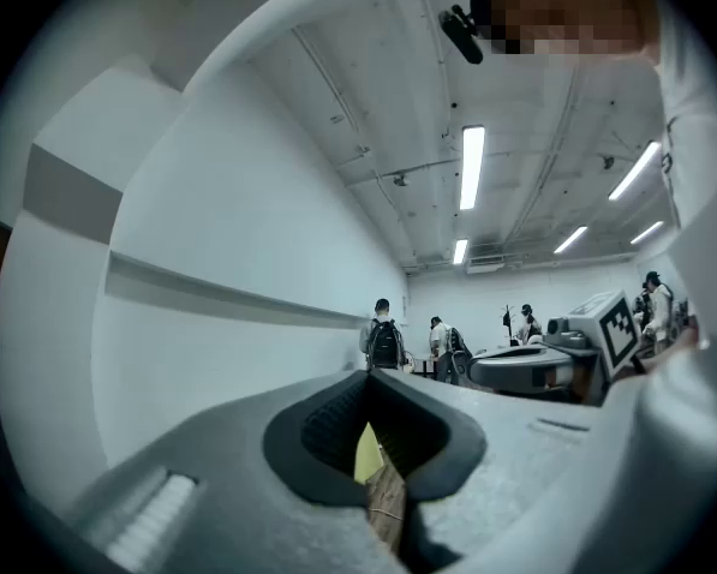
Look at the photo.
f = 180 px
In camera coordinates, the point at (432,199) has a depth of 2.707 metres.
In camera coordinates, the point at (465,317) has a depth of 4.484 metres.
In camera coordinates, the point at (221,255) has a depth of 0.781 metres.
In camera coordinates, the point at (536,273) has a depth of 3.912 metres.
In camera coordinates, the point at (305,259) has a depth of 1.379 metres.
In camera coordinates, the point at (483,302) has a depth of 4.391 metres.
